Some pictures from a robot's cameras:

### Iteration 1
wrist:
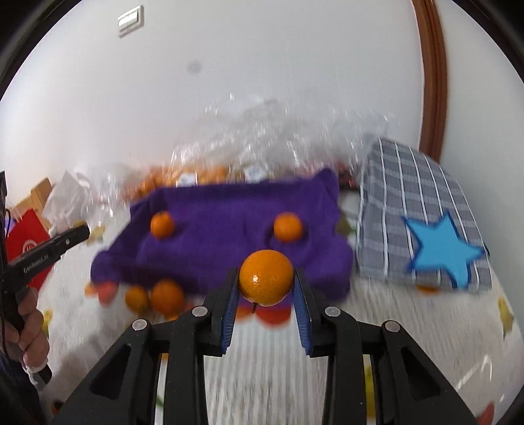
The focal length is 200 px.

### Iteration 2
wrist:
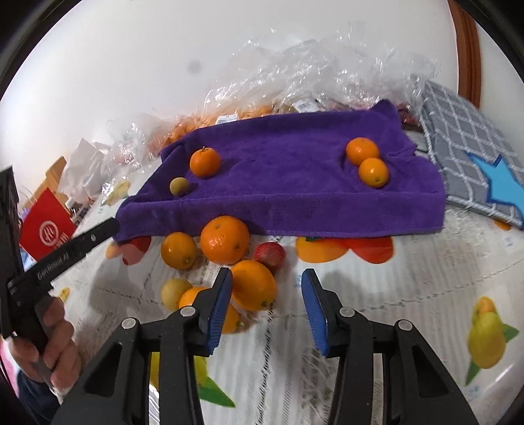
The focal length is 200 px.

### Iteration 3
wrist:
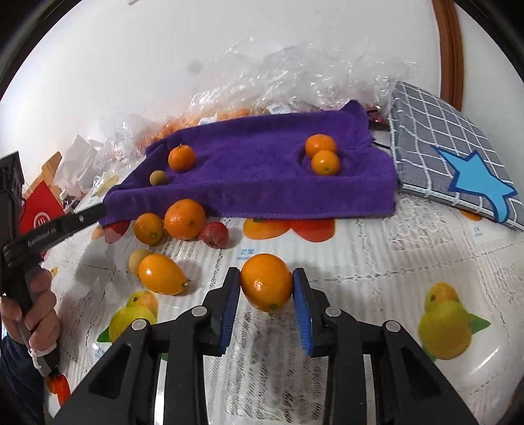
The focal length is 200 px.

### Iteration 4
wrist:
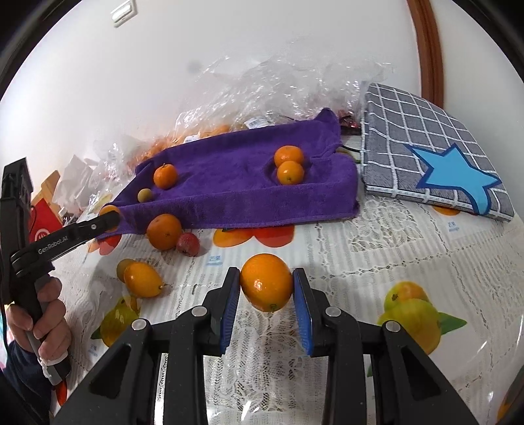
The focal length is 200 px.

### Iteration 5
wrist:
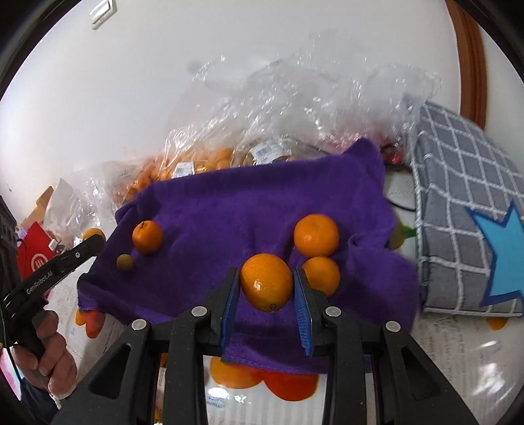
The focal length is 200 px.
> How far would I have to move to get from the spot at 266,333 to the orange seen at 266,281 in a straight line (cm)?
5.5 centimeters
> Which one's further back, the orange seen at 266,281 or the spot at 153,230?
The spot at 153,230
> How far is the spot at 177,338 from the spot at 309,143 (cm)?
27.3 centimeters
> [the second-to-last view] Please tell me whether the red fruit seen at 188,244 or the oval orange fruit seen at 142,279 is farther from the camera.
The red fruit
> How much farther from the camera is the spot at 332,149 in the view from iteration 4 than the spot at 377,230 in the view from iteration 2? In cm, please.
7.9 centimeters
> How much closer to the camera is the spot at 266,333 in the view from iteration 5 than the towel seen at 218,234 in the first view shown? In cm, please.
16.9 centimeters
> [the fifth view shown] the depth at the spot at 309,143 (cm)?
26.5 centimeters
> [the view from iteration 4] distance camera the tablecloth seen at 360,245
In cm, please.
16.0 centimeters
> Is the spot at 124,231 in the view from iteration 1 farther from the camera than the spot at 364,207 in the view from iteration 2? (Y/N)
Y
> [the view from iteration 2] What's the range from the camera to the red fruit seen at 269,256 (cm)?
14.3 centimeters
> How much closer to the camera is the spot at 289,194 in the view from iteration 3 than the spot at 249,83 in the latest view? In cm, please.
12.5 centimeters
